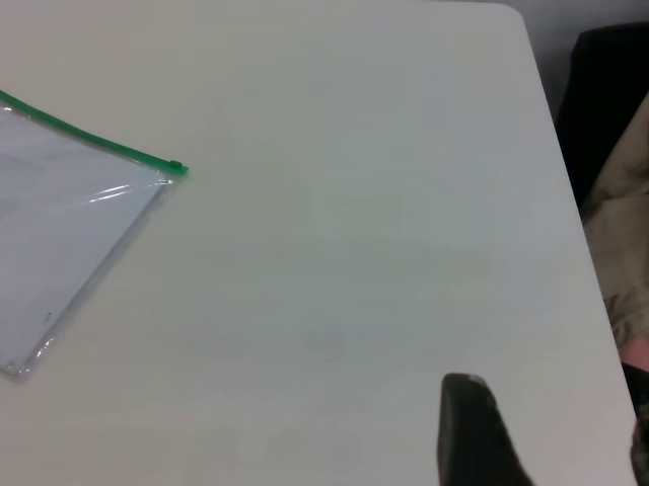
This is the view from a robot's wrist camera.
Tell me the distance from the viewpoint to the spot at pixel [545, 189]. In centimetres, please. 59.4
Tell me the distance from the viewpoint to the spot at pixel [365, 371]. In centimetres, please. 48.8
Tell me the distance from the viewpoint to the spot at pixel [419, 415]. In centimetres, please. 47.1
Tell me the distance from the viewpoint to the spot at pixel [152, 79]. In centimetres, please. 64.6
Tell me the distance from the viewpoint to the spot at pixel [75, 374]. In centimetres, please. 47.5
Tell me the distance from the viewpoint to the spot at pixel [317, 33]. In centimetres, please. 69.7
